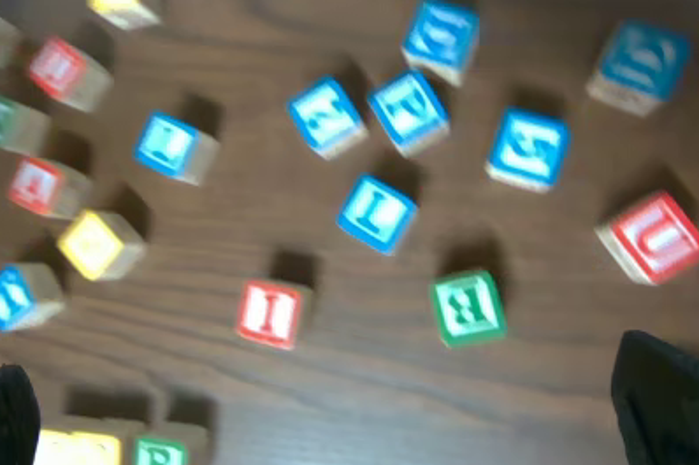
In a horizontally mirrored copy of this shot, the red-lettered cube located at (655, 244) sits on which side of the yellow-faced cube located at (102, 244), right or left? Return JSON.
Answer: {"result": "left"}
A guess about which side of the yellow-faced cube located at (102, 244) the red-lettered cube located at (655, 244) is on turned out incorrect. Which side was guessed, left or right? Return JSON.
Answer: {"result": "left"}
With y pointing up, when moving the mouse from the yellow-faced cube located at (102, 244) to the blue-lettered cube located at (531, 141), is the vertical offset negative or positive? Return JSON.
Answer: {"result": "positive"}
